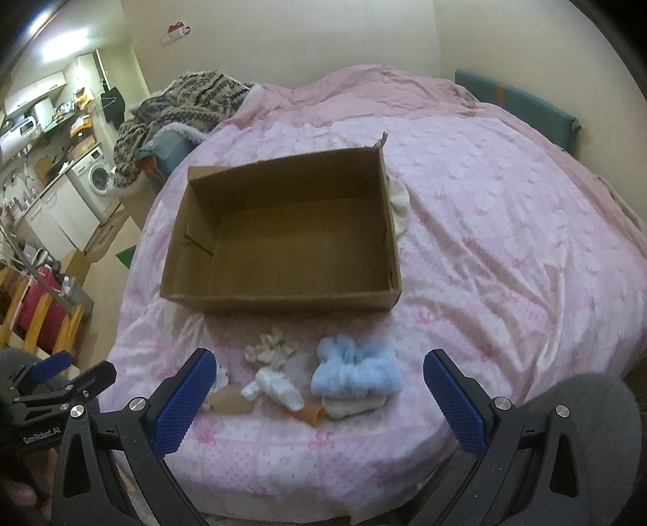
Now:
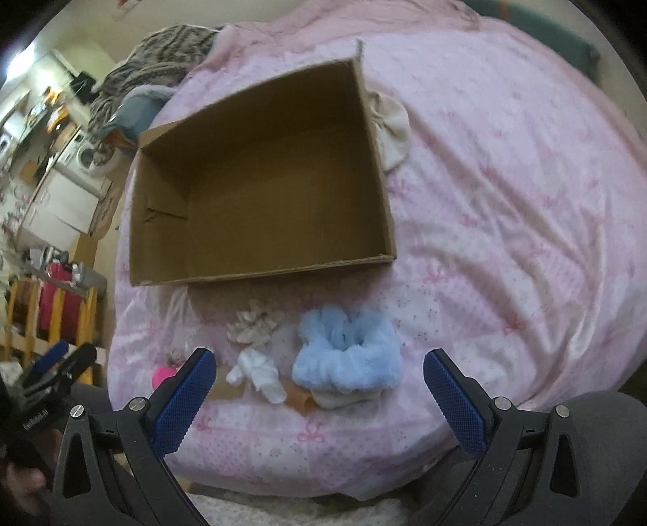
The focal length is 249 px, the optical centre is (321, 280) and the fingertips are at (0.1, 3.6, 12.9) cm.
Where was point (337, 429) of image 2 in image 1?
[346, 436]
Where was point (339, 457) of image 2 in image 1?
[347, 462]
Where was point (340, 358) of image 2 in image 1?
[355, 367]
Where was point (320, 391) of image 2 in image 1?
[335, 398]
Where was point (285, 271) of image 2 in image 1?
[306, 299]
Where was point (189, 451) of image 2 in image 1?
[187, 463]
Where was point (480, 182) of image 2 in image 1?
[462, 250]
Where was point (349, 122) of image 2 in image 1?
[367, 195]
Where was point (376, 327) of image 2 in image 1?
[382, 350]
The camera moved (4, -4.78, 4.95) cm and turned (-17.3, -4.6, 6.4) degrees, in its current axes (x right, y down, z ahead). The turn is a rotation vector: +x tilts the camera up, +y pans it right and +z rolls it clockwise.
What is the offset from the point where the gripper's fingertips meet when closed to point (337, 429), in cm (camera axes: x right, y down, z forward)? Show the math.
Same point in image 1: (346, 436)
Lens distortion: large, but it mostly cancels out here
With the camera's turn undone = (346, 436) rotated by (17.3, 4.6, -6.4) degrees = (374, 343)
Shift in y = 343 − 429 = -86 px
Pixels from centre = 343 − 280 = 63 px
Depth = (focal length × move down − pixels from centre × move ahead) ÷ shift = (249 × (-4.78) − 63 × 4.95) ÷ (-86) = (-1190.22 − 311.85) ÷ (-86) = -1502.07 ÷ (-86) = 17.5 cm
Right of the camera ≈ 1.3 cm
Down from the camera ≈ 12.0 cm
From the fingertips = (right, down, depth) − fingertips = (1.3, 12.0, 17.5) − (0.1, 3.6, 12.9) = (1.2, 8.4, 4.6) cm
Would closing now pinch that exact spot? no
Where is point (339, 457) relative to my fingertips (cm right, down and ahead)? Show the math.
Same point in image 1: (347, 462)
Lens distortion: large, but it mostly cancels out here
With the camera's turn undone = (347, 462) rotated by (17.3, 4.6, -6.4) degrees = (376, 362)
Shift in y = 362 − 457 = -95 px
Pixels from centre = 362 − 280 = 82 px
Depth = (focal length × move down − pixels from centre × move ahead) ÷ shift = (249 × (-4.78) − 82 × 4.95) ÷ (-95) = (-1190.22 − 405.9) ÷ (-95) = -1596.12 ÷ (-95) = 16.8 cm
Right of the camera ≈ 1.5 cm
Down from the camera ≈ 14.7 cm
From the fingertips = (right, down, depth) − fingertips = (1.5, 14.7, 16.8) − (0.1, 3.6, 12.9) = (1.4, 11.1, 3.9) cm
Would closing now pinch that exact spot? no
